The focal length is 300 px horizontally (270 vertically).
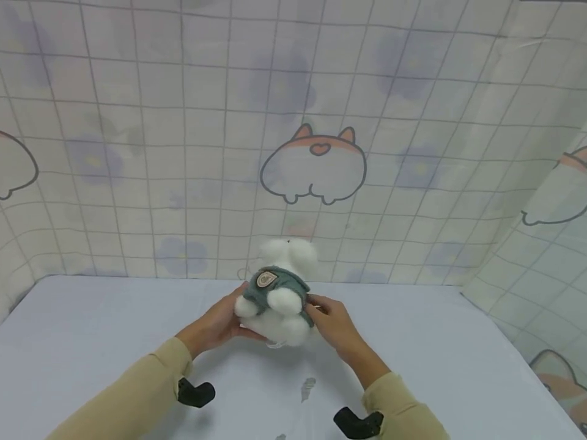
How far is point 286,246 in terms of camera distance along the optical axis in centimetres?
53.3

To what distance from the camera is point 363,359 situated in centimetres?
43.5

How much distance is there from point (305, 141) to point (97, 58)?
354 millimetres

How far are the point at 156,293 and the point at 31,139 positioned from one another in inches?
15.85

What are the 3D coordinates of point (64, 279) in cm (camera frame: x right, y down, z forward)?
(-52.1, 15.1, 65.4)

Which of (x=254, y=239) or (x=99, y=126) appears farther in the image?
(x=254, y=239)

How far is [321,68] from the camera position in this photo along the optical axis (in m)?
0.494

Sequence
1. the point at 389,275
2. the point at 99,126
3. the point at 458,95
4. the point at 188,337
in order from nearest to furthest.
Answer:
the point at 188,337 < the point at 99,126 < the point at 458,95 < the point at 389,275

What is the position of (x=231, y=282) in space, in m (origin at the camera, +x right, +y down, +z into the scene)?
(-0.147, 0.164, 0.712)

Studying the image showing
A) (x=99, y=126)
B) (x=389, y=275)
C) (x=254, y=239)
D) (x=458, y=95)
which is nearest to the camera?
(x=99, y=126)

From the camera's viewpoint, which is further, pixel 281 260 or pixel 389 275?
pixel 389 275

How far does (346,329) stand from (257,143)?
374mm

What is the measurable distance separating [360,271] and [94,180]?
0.615 metres

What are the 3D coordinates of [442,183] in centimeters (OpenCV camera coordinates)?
(29.4, -8.0, 63.2)

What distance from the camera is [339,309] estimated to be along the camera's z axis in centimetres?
49.6

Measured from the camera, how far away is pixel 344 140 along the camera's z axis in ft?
1.851

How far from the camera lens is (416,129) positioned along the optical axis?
1.859 feet

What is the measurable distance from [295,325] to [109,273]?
1.572 feet

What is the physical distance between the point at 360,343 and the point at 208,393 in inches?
9.02

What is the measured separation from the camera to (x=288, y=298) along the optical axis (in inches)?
17.31

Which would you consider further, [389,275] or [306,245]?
[389,275]

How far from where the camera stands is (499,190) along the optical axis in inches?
25.52

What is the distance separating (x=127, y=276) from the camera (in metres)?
0.680
